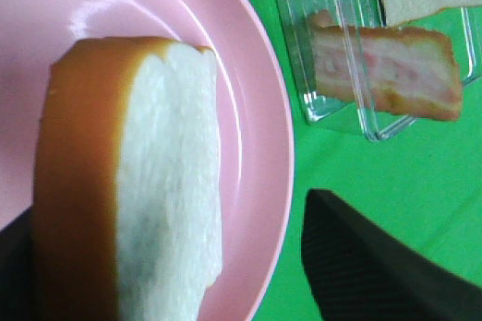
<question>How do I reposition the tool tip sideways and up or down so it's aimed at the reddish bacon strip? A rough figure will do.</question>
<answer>The in-plane displacement between the gripper axis and the reddish bacon strip amounts to 0.10 m to the right and 0.01 m up.</answer>
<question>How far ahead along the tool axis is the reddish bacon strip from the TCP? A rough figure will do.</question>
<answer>Counting only the direction the gripper points, the reddish bacon strip is ahead of the jaw tips by 0.10 m.</answer>
